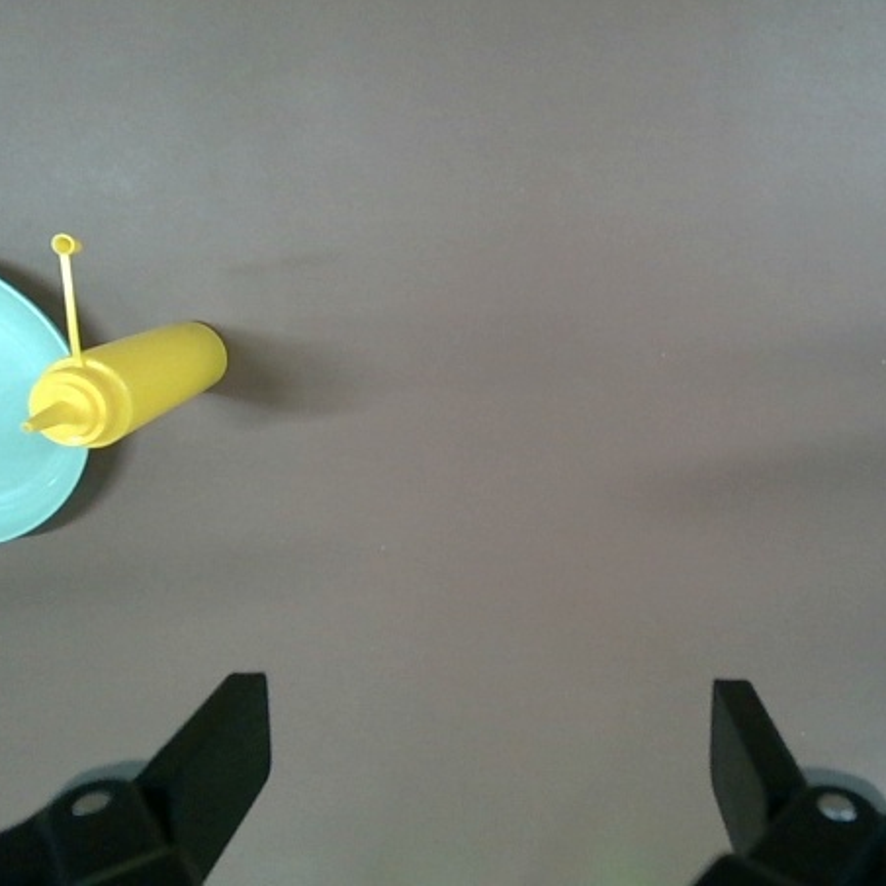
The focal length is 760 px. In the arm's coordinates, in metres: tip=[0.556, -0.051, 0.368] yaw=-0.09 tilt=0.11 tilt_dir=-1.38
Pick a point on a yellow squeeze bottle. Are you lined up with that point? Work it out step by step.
Yellow squeeze bottle: at (96, 396)
Spot straight below the gripper: (509, 390)
Error right in the image: about -0.200 m
Error up in the image: about 0.028 m
Image right, in the arm's axes = (cos(yaw), sin(yaw)) = (cos(-0.09), sin(-0.09)) = (0.996, -0.090)
Image up, in the arm's axes = (-sin(yaw), cos(yaw)) = (0.090, 0.996)
Move = error right * image right + error up * image up = -0.200 * (0.996, -0.090) + 0.028 * (0.090, 0.996) = (-0.197, 0.046) m
Goal = tip + move = (0.556, -0.051) + (-0.197, 0.046) = (0.359, -0.005) m
Length of the move = sqrt((-0.197)^2 + 0.046^2) = 0.202 m
Lined up (within 0.02 m)? 0.202 >= 0.02, so no
